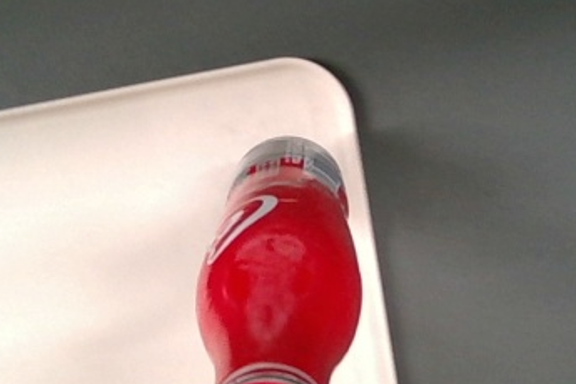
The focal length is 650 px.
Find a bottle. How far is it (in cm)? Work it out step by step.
Location: (279, 296)
Edges: (202, 333), (353, 333)
Size in the image = 353 - 202 = 151 px
Real size: about 4.3 cm
Depth = focal length * real size / size in the image = 650 * 4.3 / 151 = 18.5 cm
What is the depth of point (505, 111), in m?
0.341
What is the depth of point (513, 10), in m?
0.331
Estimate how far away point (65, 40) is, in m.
0.352
